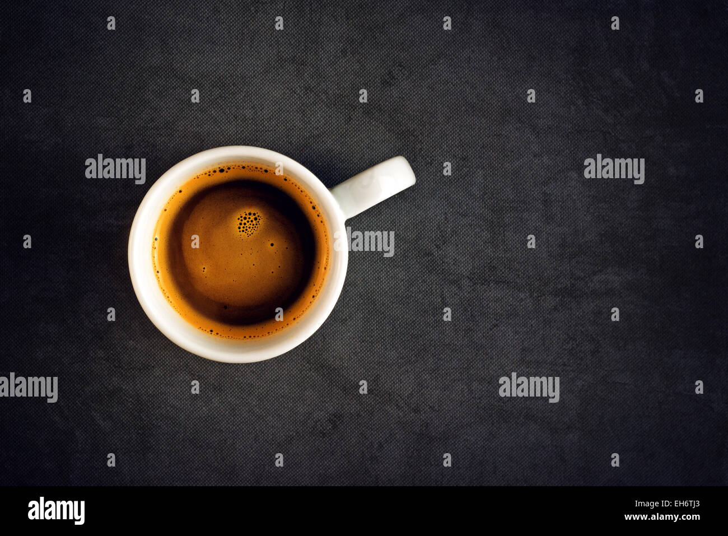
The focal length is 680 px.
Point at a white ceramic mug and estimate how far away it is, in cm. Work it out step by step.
Position in the image: (323, 198)
Opposite edges: (140, 303), (410, 169)
Apparent span = √((410 - 140)² + (303 - 169)²) = 301 px
True span ≈ 10.4 cm
Depth = focal length × true span / apparent span = 680 × 10.4 / 301 = 23.5 cm
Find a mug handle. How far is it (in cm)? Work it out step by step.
Position in the image: (373, 186)
Opposite edges: (339, 203), (410, 167)
Apparent span = √((410 - 339)² + (203 - 167)²) = 80 px
True span ≈ 2.8 cm
Depth = focal length × true span / apparent span = 680 × 2.8 / 80 = 23.8 cm
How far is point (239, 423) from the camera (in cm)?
28.0
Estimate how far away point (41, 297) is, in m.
0.28
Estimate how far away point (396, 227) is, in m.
0.28
